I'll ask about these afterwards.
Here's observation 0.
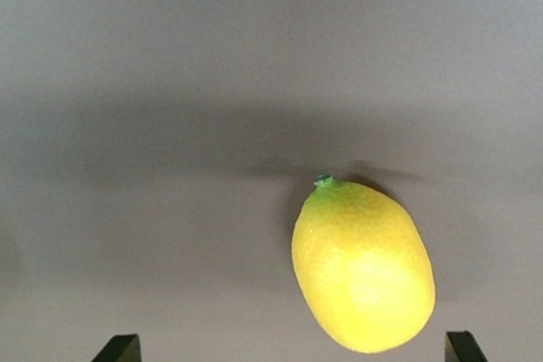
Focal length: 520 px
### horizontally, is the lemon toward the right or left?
right

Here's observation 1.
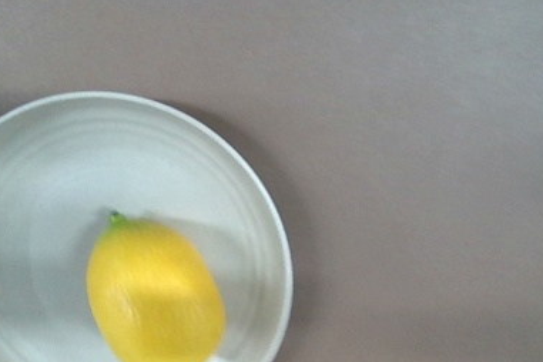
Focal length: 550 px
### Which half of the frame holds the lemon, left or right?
left

